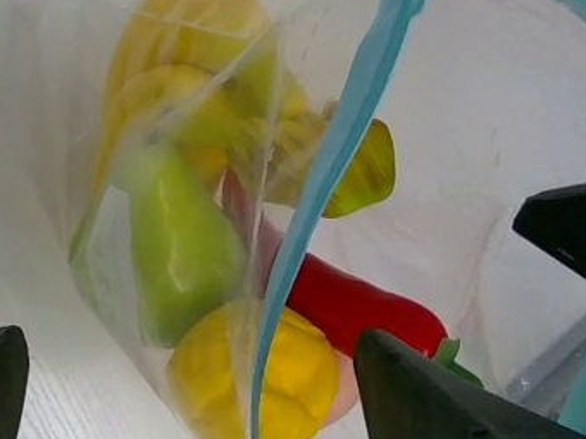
Along the approach axis only, how far from the fingertips to the yellow fruit at (302,364) (m)?

0.050

Is the yellow fruit at (302,364) on the left or right of the gripper as seen in the photo?

right

